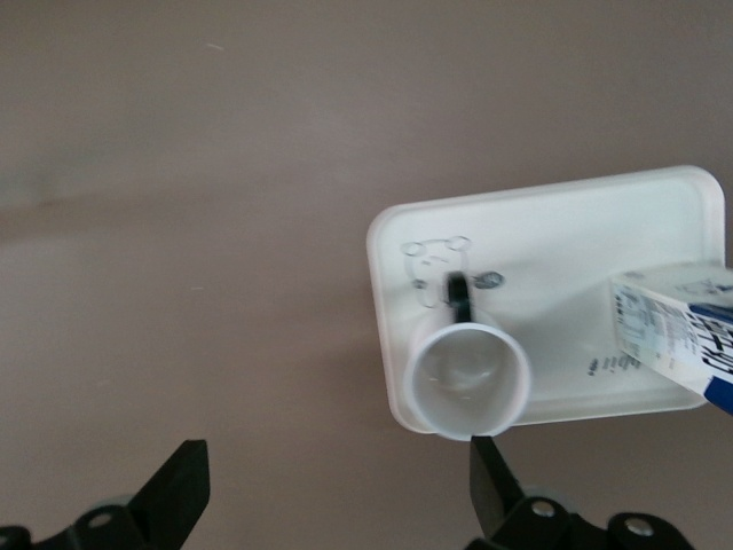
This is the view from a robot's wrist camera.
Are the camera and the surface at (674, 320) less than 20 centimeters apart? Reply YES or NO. NO.
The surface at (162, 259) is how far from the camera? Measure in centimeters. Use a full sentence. Relative to the camera, the surface at (162, 259) sits at a depth of 42.6 centimeters.
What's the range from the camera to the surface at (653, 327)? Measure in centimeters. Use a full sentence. The scene depth at the surface at (653, 327) is 35.4 centimeters.
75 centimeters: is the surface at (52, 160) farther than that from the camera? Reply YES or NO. NO.
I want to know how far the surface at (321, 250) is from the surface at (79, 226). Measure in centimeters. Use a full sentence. The 3D distance between the surface at (321, 250) and the surface at (79, 226) comes to 23.7 centimeters.
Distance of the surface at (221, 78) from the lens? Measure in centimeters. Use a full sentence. Seen from the camera, the surface at (221, 78) lies at a depth of 39.3 centimeters.
